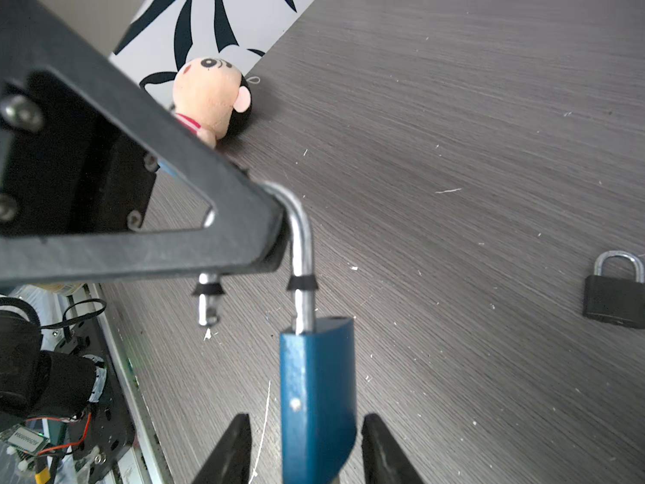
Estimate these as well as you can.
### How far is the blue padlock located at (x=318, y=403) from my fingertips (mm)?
29 millimeters

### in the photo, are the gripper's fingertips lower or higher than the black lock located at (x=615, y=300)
Lower

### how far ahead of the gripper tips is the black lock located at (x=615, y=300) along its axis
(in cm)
10.1 centimeters

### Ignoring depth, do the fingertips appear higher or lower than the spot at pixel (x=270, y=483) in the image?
Higher

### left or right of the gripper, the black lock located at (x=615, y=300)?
Right

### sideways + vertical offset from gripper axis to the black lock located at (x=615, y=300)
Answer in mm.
Right 213 millimeters; down 23 millimeters

